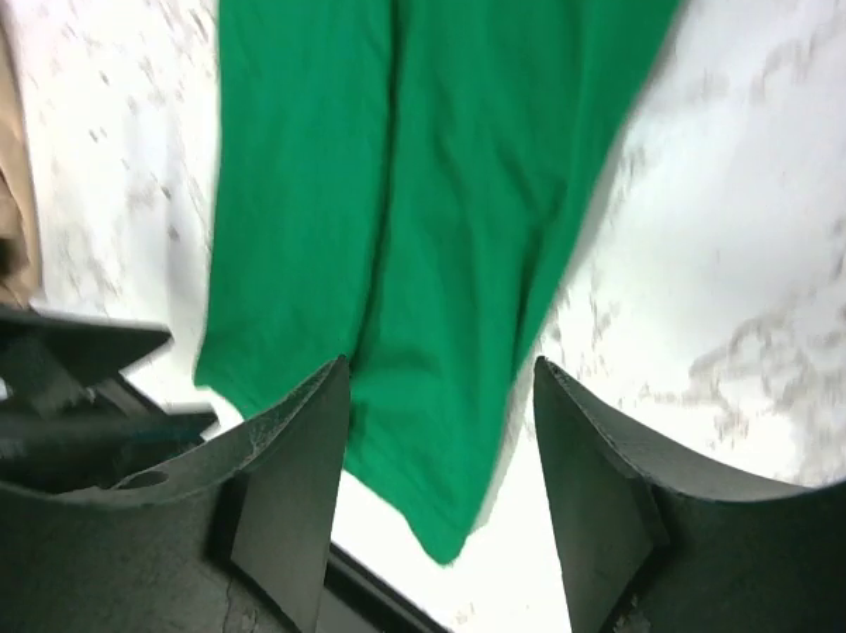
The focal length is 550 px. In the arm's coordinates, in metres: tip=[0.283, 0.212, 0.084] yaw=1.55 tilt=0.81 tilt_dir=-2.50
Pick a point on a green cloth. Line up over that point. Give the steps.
Green cloth: at (424, 111)
Spot straight below the gripper: (541, 313)
Offset right in the image: about -0.047 m
Offset up in the image: about 0.073 m
Image right, in the arm's axes = (cos(yaw), sin(yaw)) = (cos(1.55), sin(1.55)) = (0.021, 1.000)
Image up, in the arm's axes = (-sin(yaw), cos(yaw)) = (-1.000, 0.021)
Move = offset right * image right + offset up * image up = -0.047 * (0.021, 1.000) + 0.073 * (-1.000, 0.021) = (-0.074, -0.045) m
Target = tip + move = (0.283, 0.212) + (-0.074, -0.045) = (0.209, 0.167) m
Distance to move = sqrt((-0.074)^2 + (-0.045)^2) = 0.087 m
Lined up to begin with (within 0.02 m)? 0.087 >= 0.02, so no
